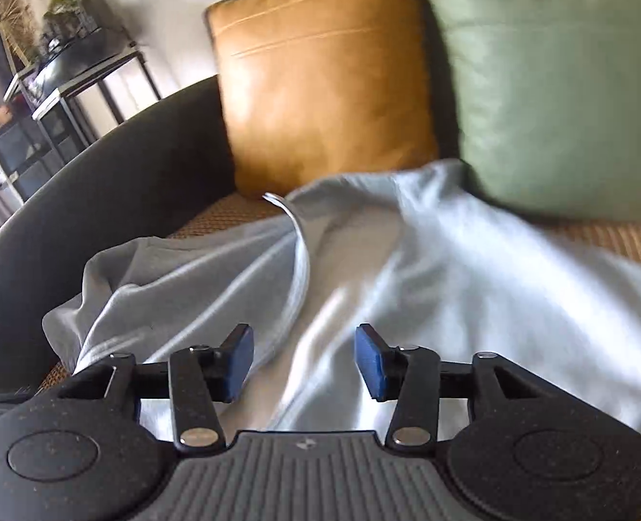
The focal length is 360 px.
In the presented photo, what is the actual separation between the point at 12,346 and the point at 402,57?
78.5 centimetres

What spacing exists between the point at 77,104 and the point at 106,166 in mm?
1054

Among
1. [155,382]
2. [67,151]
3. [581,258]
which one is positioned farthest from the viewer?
[67,151]

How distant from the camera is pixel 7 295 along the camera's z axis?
1.486 feet

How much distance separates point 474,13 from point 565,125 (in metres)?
0.178

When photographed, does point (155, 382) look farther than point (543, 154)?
No

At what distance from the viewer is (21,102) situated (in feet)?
3.374

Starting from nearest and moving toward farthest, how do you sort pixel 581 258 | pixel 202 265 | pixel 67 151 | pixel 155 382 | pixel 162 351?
pixel 155 382 → pixel 581 258 → pixel 162 351 → pixel 202 265 → pixel 67 151

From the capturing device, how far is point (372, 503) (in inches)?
1.70

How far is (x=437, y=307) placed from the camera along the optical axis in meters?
0.363

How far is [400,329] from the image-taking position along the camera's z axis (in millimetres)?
351

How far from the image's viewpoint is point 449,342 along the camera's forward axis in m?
0.325

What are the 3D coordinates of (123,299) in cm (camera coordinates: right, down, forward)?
(-24.4, 5.1, 40.4)

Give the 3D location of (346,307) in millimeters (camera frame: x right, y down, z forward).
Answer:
(28, 50, 388)

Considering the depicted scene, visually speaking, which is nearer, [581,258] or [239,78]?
[581,258]

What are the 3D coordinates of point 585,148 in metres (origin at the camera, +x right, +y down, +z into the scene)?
(0.328, -0.132, 0.341)

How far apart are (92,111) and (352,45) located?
135.8 centimetres

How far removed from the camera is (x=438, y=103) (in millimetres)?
478

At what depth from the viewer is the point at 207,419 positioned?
0.062 meters

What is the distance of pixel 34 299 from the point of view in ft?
1.619

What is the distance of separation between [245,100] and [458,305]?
1.584 ft

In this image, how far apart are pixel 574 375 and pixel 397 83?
0.419m

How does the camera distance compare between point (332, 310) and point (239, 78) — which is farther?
point (239, 78)
